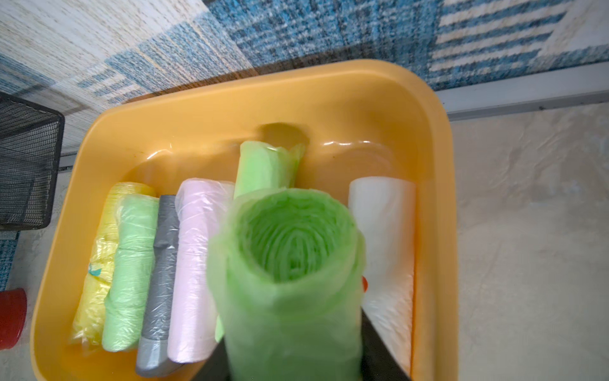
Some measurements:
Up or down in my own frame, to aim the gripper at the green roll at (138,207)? down
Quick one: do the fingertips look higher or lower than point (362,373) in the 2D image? higher
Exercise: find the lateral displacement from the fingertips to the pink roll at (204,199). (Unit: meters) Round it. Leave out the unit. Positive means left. 0.08
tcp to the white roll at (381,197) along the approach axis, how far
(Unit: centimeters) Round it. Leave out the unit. 6
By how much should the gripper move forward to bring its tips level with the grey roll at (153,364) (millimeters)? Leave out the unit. 39
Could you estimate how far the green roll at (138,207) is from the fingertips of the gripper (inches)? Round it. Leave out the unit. 8
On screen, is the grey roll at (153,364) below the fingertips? yes
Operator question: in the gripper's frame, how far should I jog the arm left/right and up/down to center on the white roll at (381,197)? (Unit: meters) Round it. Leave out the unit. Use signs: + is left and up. -0.05, 0.02
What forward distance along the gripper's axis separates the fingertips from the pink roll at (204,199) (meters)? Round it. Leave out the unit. 0.10
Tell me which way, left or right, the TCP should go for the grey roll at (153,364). left
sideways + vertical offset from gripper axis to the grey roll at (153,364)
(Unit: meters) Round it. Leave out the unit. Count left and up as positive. 0.13, -0.12
